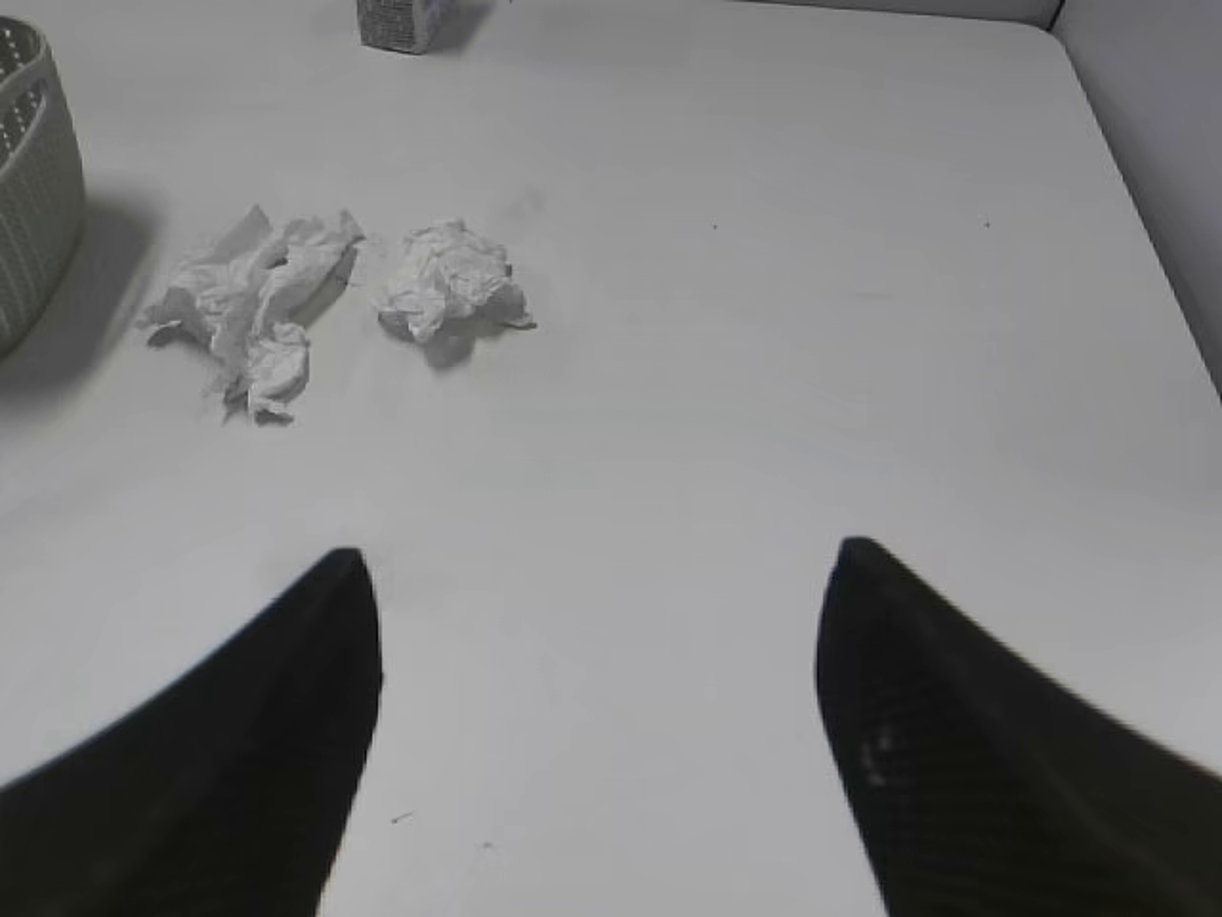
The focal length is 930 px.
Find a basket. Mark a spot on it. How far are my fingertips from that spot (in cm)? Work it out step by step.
Where the fingertips would meet: pixel (606, 620), depth ≈ 12.1 cm
Basket: pixel (41, 153), depth ≈ 40.0 cm
Ahead = object depth - fingertip depth = 40.0 - 12.1 = 27.9 cm
Right of the fingertips ≈ -24.2 cm
Down from the fingertips ≈ -14.0 cm
Distance = √(ahead² + right² + down²) = √(27.9² + (-24.2)² + (-14.0)²) = 39.5 cm
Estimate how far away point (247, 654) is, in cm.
9.1
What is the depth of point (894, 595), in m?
0.102
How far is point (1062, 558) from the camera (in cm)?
36.3
